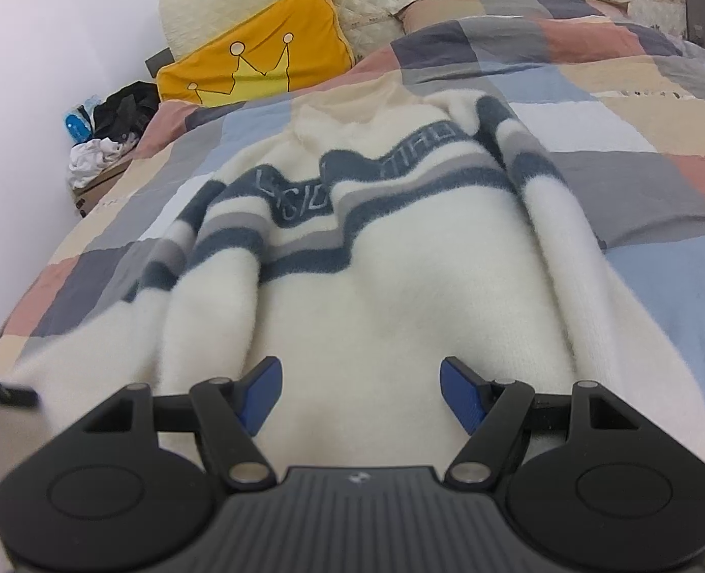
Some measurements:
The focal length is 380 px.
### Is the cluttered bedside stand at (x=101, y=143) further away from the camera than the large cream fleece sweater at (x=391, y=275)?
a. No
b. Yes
b

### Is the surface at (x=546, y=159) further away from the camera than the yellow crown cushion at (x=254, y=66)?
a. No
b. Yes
a

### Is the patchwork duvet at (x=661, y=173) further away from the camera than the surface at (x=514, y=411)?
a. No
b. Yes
b

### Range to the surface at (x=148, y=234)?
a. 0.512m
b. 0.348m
a

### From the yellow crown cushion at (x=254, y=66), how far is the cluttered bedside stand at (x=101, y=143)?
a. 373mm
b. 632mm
b

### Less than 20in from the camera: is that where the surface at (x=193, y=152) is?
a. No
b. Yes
a

